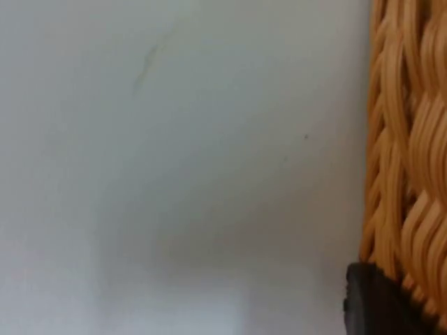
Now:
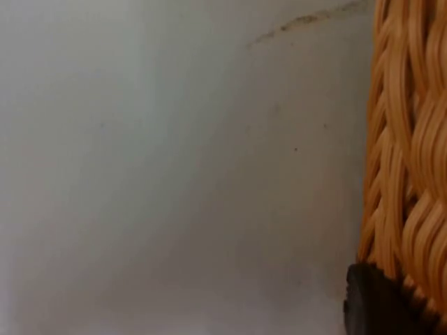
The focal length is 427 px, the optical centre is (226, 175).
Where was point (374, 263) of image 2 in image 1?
on the gripper
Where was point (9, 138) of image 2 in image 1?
out of view
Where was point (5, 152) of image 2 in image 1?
out of view
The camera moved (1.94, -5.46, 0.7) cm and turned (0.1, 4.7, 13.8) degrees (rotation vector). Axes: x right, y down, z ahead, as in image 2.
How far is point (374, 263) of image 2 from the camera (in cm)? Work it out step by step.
Match in image 1: it moves with the camera, so can't triangulate
Depth by eye ~ 11.9 cm
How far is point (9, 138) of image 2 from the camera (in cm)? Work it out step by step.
Match in image 1: out of view, so can't triangulate
Depth by eye ~ 9.9 cm
